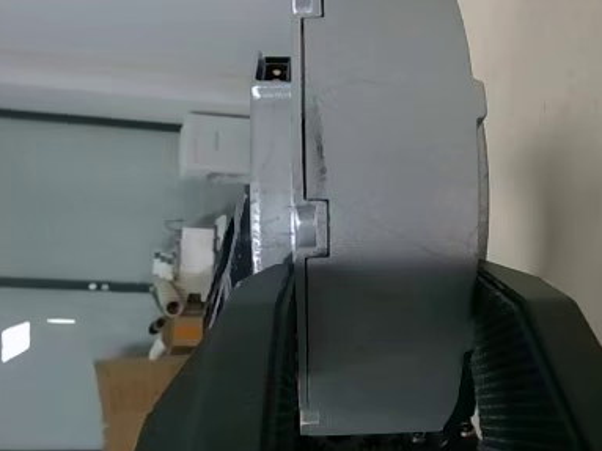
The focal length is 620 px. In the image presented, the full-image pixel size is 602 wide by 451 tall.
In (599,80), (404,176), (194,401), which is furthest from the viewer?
(599,80)

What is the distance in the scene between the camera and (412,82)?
0.09 meters

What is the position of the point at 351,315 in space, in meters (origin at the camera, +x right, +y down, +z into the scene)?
(0.007, 0.013, 0.092)

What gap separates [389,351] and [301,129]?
3.6 centimetres

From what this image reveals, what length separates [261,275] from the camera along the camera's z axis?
0.285ft

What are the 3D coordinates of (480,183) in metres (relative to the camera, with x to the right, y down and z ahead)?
(0.026, -0.006, 0.090)

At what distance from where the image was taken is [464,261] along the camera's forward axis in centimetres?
8.9

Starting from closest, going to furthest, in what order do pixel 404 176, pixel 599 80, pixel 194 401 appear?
pixel 194 401, pixel 404 176, pixel 599 80

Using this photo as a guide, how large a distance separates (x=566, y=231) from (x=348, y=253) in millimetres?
164

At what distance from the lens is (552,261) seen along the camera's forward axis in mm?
231

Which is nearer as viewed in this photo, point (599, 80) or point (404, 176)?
point (404, 176)

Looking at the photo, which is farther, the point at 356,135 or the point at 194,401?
the point at 356,135

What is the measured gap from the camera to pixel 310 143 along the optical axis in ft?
0.30

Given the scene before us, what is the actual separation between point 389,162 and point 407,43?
0.070ft

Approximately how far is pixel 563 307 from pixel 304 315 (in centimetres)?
3.6

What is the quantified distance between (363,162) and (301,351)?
0.098ft

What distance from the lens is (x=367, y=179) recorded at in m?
0.09

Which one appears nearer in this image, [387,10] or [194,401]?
[194,401]

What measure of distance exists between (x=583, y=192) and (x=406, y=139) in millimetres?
153

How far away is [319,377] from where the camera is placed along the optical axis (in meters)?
0.10

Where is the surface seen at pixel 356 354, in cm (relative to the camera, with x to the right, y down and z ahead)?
(0.8, 2.0, 9.5)

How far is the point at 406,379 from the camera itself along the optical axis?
0.319 feet

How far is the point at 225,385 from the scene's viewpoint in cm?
6.6
